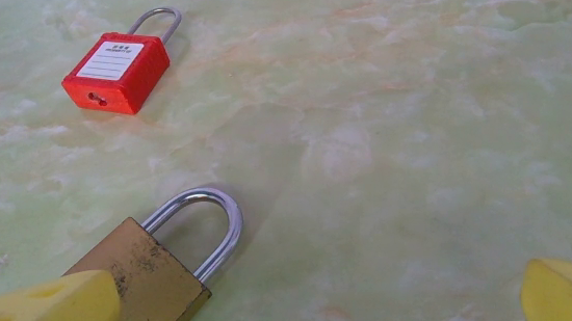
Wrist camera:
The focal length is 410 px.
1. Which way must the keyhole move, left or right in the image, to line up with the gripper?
right
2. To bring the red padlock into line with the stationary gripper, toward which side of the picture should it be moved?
right
